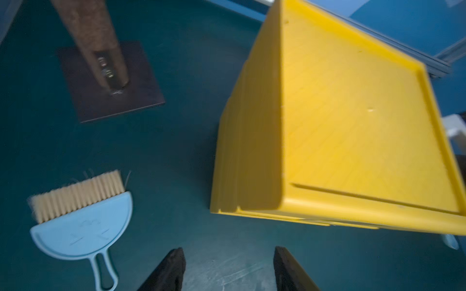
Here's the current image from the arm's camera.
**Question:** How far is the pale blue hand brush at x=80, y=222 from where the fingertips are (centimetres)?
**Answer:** 26.4 cm.

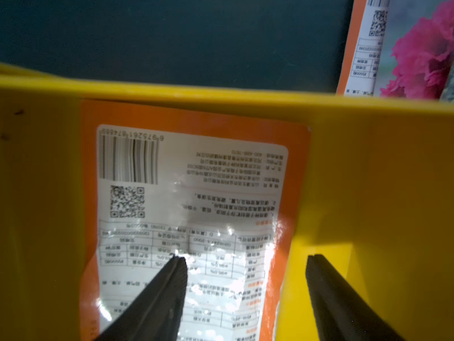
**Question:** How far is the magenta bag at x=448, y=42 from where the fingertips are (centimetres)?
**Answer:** 19.9 cm.

